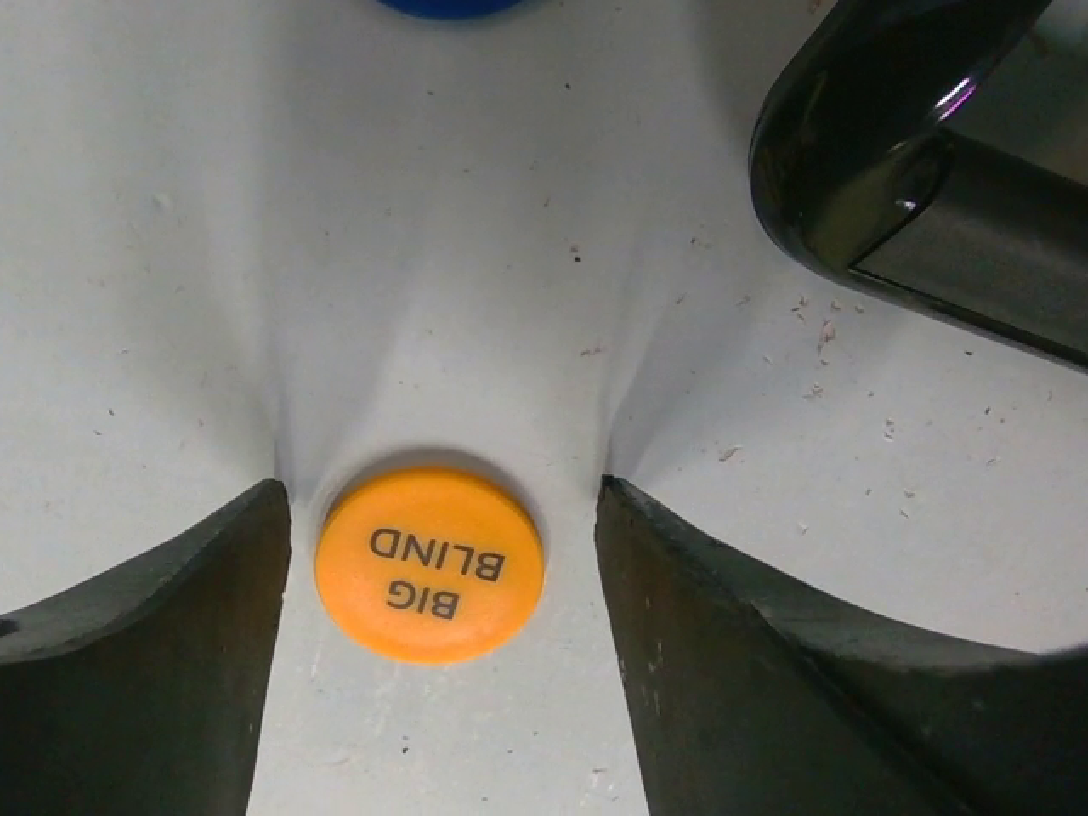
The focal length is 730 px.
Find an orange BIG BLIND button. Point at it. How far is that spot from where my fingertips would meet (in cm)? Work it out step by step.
Where the fingertips would meet: at (442, 495), depth ≈ 14.9 cm
Orange BIG BLIND button: at (430, 553), depth ≈ 15.1 cm
Forward = object depth - fingertip depth = 15.1 - 14.9 = 0.2 cm
Right of the fingertips ≈ -0.2 cm
Down from the fingertips ≈ 1.2 cm
Distance = sqrt(forward^2 + right^2 + down^2) = sqrt(0.2^2 + (-0.2)^2 + 1.2^2) = 1.2 cm
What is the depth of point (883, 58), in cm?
9.0
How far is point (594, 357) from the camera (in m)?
0.139
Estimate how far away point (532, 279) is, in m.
0.133
